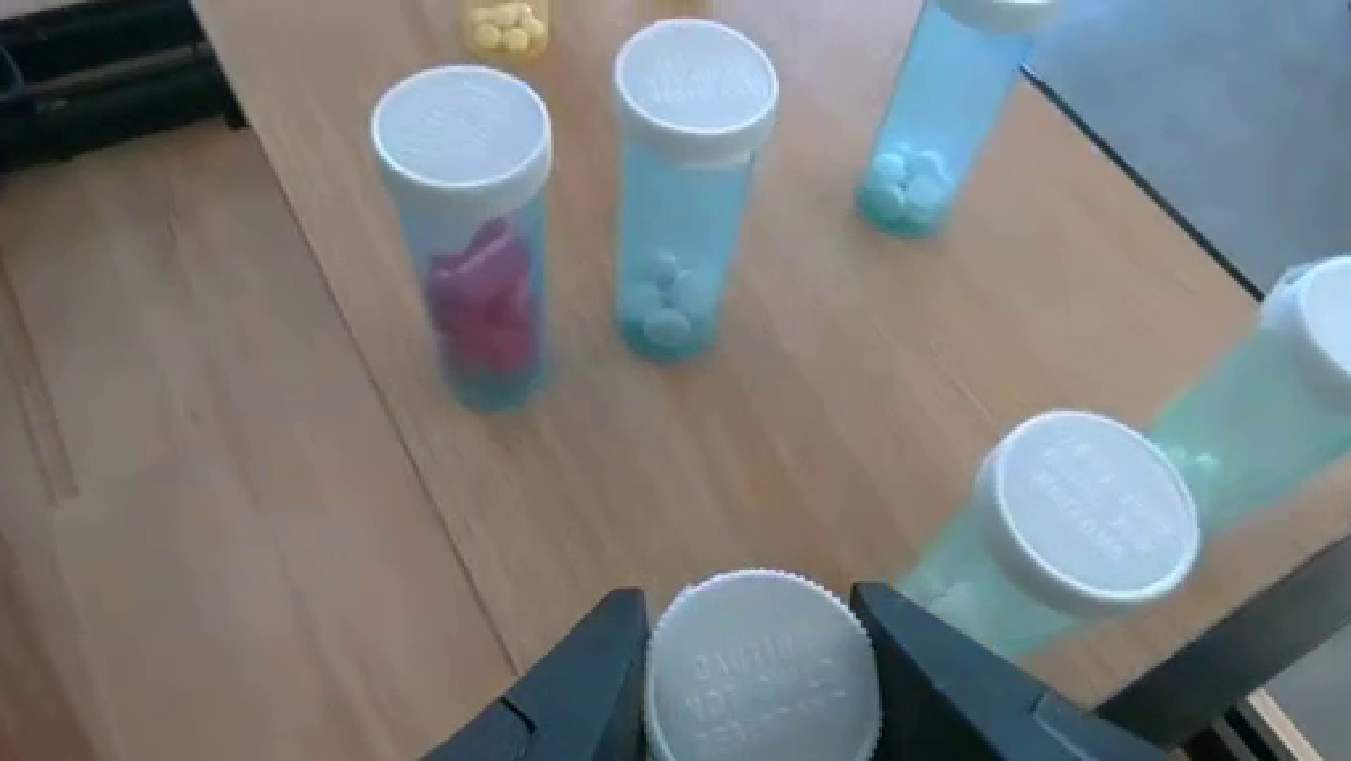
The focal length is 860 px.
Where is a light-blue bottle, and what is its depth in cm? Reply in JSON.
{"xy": [968, 49], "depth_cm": 16.4}
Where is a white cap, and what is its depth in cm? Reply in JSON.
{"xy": [764, 674], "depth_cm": 9.1}
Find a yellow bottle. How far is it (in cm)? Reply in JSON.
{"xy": [504, 49], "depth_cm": 22.0}
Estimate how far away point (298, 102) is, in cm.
20.6
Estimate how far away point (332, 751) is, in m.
0.28
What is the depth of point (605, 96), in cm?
21.7
